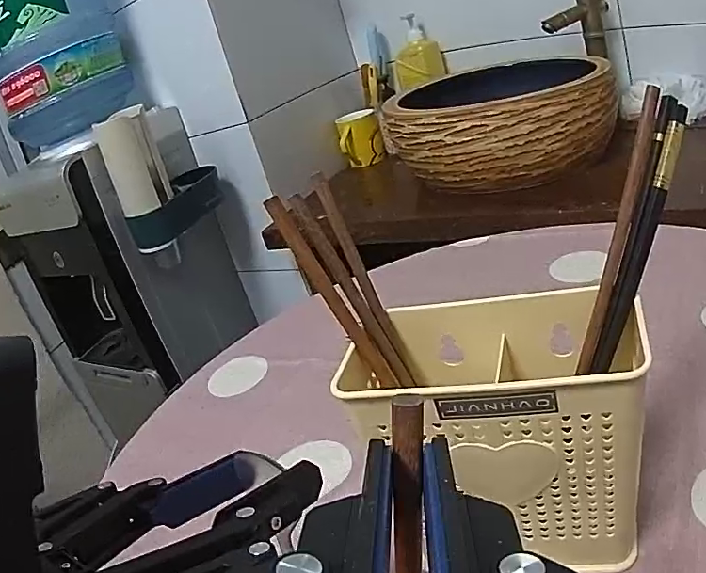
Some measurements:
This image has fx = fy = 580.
In camera coordinates, the surface at (340, 61) has a depth of 119 cm.
The depth of the surface at (277, 137) is 104 cm.
The front-to-back separation from the surface at (324, 426) back to the surface at (56, 31) is 34 cm.
Measured from the camera, the surface at (455, 150) is 78 cm away.
From the viewpoint of this photo, the surface at (493, 222) is 76 cm away.
From the lens, the surface at (371, 9) is about 116 cm away.
The real-world distance between the surface at (455, 150) and the surface at (340, 61) is approximately 53 cm.
